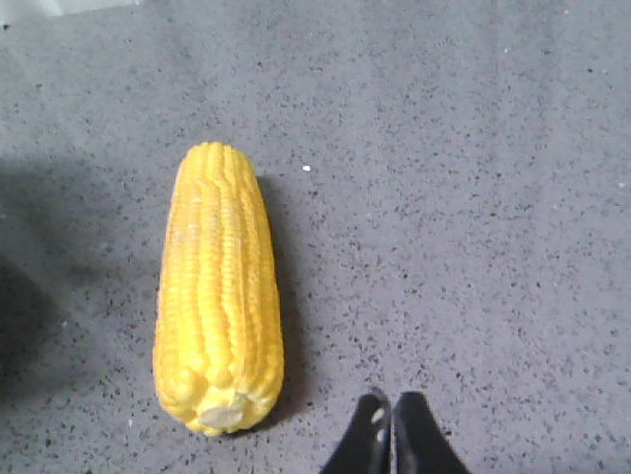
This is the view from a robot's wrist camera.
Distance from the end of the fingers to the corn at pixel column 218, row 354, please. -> 12.1 centimetres
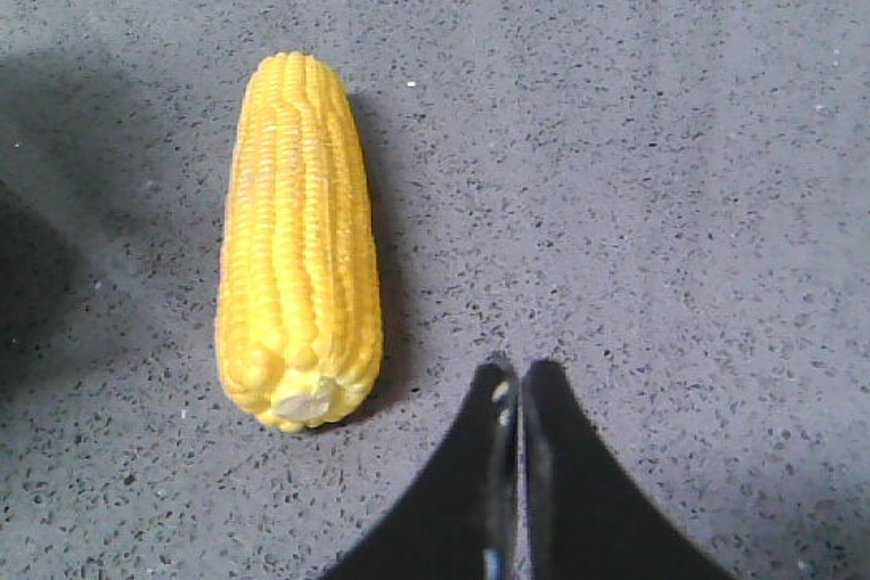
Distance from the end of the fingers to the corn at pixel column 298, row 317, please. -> 12.8 centimetres
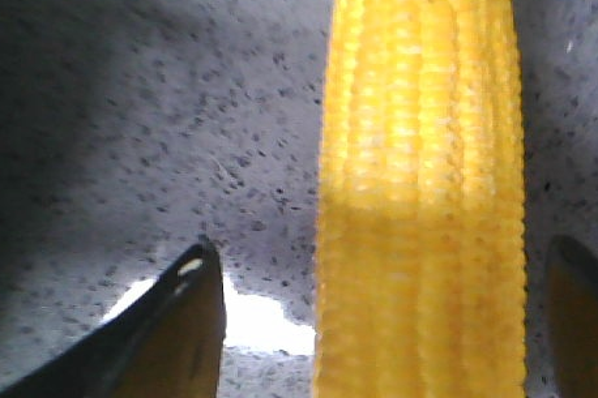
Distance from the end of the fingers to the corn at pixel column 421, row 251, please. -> 1.9 centimetres
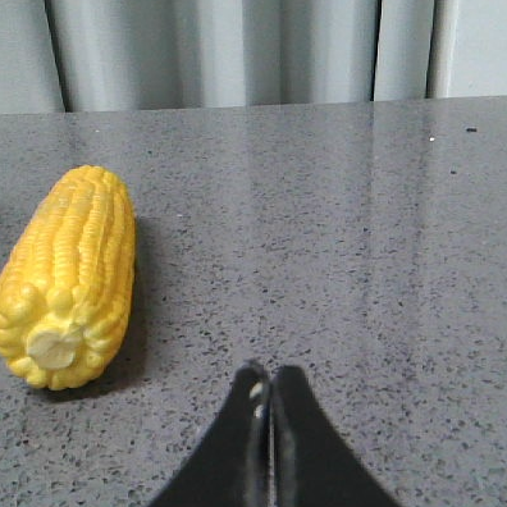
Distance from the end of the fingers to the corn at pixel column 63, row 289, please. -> 12.6 centimetres
